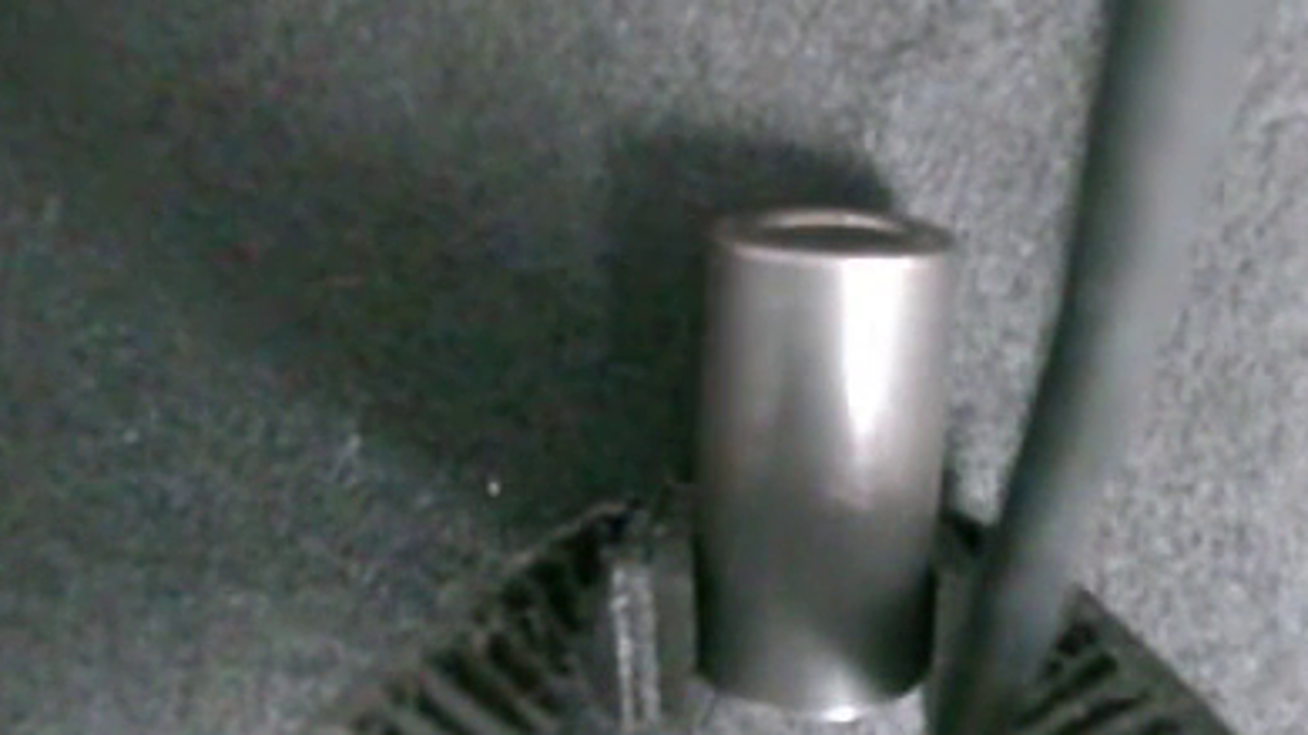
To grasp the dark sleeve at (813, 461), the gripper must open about 2.2 centimeters.
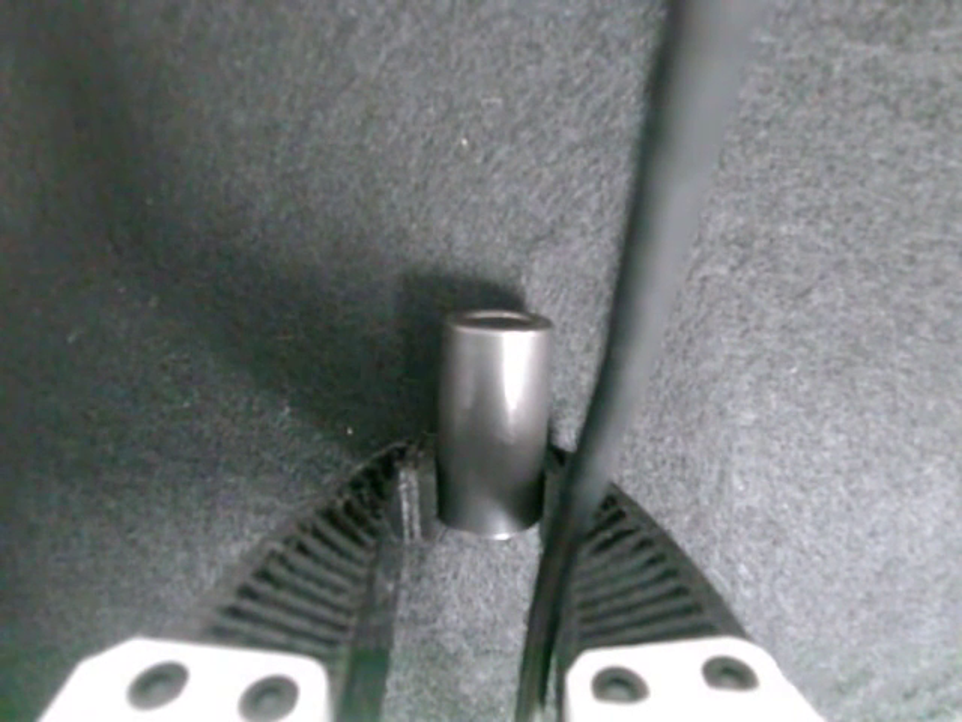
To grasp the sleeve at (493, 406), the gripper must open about 2.1 centimeters.
